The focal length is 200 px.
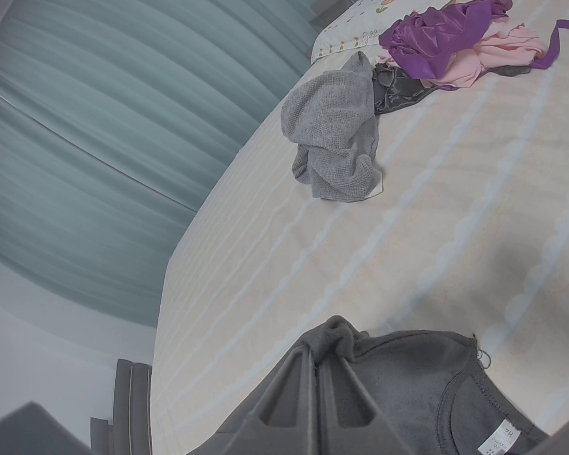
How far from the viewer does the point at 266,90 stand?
3.968 feet

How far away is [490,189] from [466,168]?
0.123 ft

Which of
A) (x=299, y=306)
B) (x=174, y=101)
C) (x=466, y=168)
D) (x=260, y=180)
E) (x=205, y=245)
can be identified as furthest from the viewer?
(x=174, y=101)

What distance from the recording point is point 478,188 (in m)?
0.145

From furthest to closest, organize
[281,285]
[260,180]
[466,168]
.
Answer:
[260,180], [281,285], [466,168]

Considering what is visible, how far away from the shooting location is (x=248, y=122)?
1290 millimetres

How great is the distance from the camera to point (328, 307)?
0.735 ft

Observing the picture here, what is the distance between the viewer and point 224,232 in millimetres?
625

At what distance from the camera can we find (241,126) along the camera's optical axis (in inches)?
50.98

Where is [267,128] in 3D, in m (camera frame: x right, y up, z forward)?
(-0.083, 0.433, 0.861)

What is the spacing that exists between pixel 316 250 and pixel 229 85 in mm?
1318

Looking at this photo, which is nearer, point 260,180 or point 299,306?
point 299,306

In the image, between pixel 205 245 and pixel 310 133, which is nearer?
pixel 310 133

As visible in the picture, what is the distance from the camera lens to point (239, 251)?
1.594 feet

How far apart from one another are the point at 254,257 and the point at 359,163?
0.275 meters

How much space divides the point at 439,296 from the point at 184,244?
3.984 ft

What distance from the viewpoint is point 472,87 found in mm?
184

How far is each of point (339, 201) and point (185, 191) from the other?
140.8cm

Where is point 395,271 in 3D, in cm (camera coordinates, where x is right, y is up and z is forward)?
(11.0, -4.3, 18.1)

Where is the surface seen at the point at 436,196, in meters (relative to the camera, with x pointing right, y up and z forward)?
(0.159, 0.035, 0.179)

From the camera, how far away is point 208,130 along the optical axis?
1256 millimetres

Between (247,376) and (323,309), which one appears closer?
(323,309)

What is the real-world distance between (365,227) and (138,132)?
151.4 centimetres
